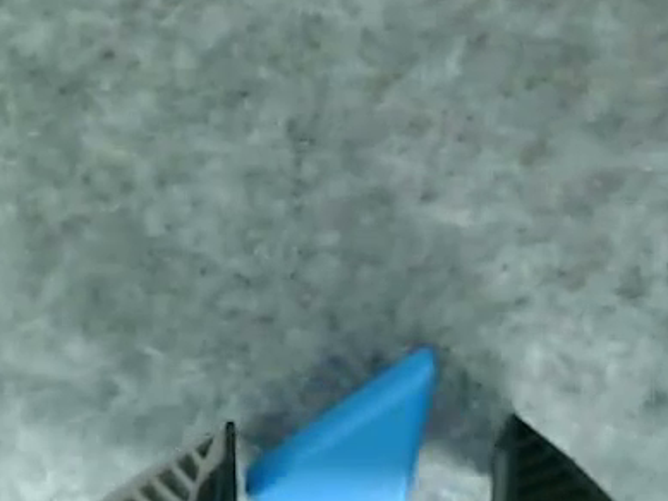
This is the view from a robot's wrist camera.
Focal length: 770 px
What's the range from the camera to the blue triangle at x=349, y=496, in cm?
The camera is 11.3 centimeters from the blue triangle at x=349, y=496.
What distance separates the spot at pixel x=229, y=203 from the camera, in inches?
Its depth is about 4.3 inches.
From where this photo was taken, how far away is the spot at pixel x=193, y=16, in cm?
Roughly 10.0 centimeters from the viewpoint.
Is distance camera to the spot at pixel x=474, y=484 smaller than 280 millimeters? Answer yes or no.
yes
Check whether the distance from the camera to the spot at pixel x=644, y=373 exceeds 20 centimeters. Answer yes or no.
no
